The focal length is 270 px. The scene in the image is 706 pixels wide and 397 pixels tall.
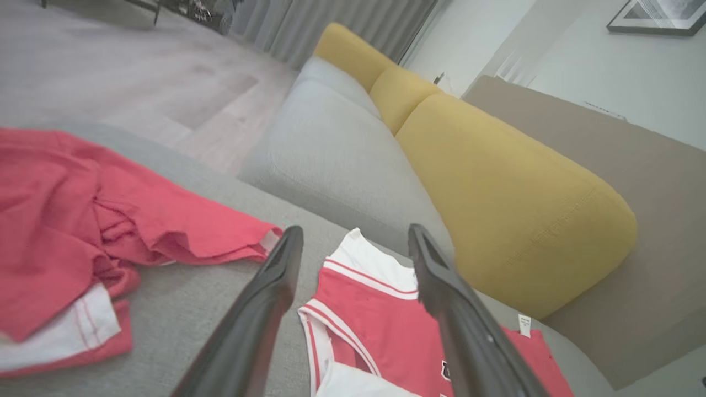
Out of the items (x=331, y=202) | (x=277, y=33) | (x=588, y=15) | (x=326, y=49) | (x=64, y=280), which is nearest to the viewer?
(x=64, y=280)

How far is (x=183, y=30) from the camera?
1.995m

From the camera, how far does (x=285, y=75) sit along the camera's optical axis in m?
2.723

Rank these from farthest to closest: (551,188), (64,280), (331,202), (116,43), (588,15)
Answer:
(588,15) > (116,43) > (551,188) > (331,202) > (64,280)

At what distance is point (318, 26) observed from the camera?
305.0 cm

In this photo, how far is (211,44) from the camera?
210.3cm

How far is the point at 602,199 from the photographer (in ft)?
1.889

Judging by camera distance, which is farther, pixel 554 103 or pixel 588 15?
pixel 588 15

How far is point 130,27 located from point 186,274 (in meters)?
2.066

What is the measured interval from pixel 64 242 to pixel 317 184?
0.412 metres

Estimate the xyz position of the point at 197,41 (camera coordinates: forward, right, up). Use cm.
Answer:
(198.0, -117.9, 128.5)

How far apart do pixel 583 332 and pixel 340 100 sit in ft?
3.899

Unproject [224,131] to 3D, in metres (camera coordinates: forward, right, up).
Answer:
(1.187, -0.572, 0.353)

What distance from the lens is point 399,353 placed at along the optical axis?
0.856 feet

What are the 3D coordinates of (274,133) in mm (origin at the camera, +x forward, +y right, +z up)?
(656, -192, 188)

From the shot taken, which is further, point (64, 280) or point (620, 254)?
point (620, 254)

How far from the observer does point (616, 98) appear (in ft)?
3.680

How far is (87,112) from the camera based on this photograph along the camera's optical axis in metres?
0.807

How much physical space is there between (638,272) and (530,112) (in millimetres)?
815

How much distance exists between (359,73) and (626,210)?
240.4 cm

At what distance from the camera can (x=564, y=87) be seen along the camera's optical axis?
4.567 feet

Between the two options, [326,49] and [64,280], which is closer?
[64,280]
